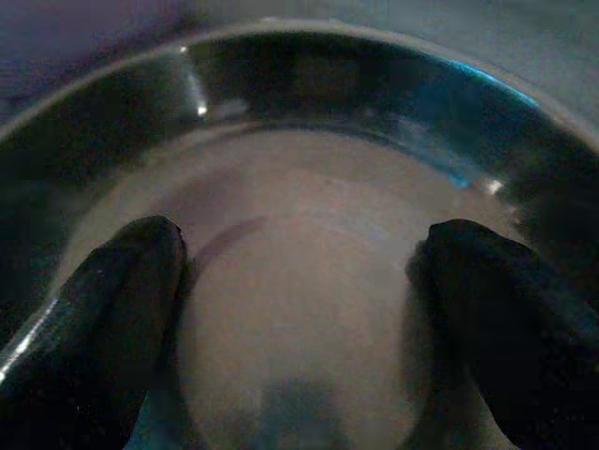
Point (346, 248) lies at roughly 10.5 centimetres from the camera.
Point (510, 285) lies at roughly 6.5 centimetres from the camera.
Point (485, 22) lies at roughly 14.3 centimetres from the camera.
